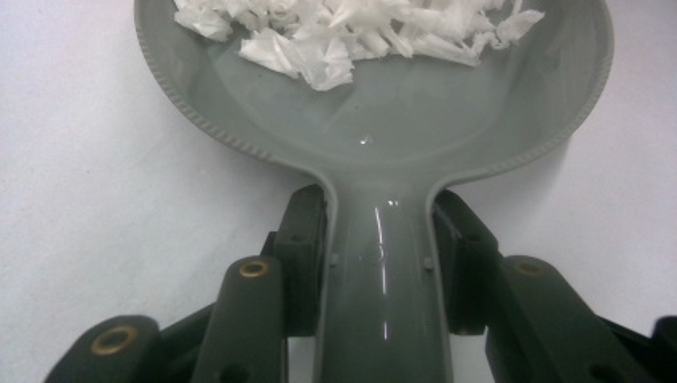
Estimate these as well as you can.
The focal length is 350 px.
Let me know the depth of the scraps at (x=352, y=37). Tell me briefly.
Around 0.156 m.

Give me the range from the camera to the point at (x=522, y=74). Tell me briefly.
That's 0.152 m.

Work out how far the point at (x=417, y=117) is from the camera's viewpoint. Tell me briefly.
0.142 m.

Estimate the real-world distance between the scraps at (x=352, y=37) and the point at (x=229, y=85). Tell me briefly.
roughly 0.059 m

